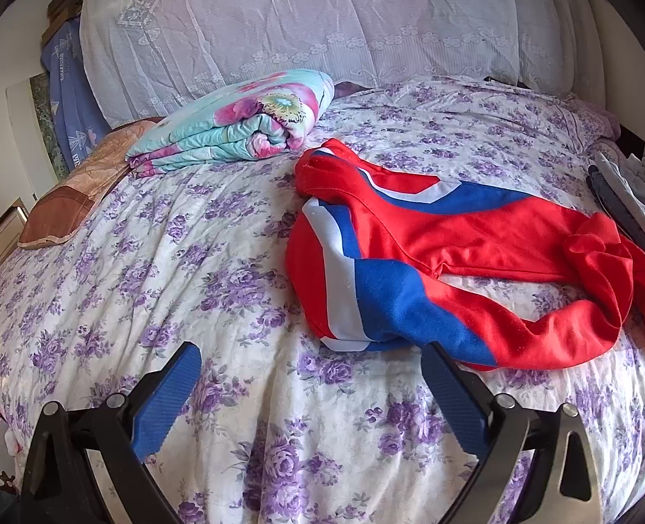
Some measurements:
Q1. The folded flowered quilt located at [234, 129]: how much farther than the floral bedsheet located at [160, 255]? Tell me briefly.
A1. About 158 mm.

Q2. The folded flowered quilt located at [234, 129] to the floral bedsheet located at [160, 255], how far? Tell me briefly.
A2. The distance is about 286 mm.

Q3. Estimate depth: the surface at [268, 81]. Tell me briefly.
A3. It's roughly 538 mm from the lens.

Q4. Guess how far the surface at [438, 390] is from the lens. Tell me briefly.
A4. It's about 89 mm away.

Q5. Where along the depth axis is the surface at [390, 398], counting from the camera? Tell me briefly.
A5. About 152 mm from the camera.

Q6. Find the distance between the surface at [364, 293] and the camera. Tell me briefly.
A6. That's 155 mm.

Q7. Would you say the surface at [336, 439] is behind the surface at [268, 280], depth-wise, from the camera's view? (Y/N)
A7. N

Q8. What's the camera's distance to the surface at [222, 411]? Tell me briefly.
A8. Looks like 141 mm.

